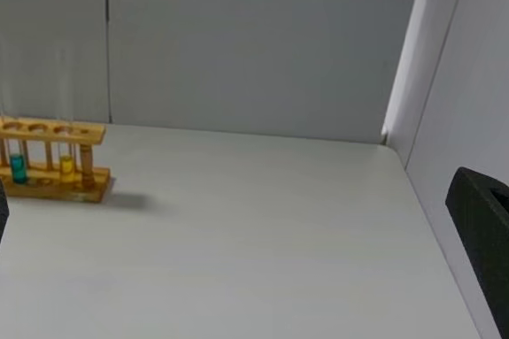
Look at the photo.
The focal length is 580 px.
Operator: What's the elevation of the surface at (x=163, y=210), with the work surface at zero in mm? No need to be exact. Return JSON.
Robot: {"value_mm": 0}
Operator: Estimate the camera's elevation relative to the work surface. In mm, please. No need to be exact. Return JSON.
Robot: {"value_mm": 378}
